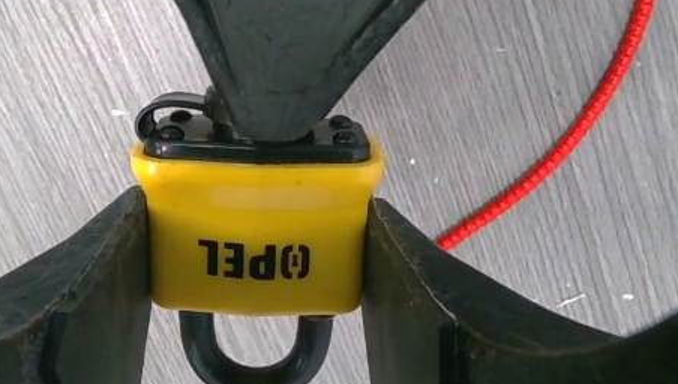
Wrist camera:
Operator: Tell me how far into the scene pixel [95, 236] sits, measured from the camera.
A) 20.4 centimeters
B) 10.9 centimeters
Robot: B)
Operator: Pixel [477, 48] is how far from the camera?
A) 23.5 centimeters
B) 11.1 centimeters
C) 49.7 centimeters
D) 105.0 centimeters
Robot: A)
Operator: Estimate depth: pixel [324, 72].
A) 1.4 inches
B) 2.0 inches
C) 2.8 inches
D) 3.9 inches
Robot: D)
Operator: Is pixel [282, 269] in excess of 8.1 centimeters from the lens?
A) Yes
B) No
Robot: A)
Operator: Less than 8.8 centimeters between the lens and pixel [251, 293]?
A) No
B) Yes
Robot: A)
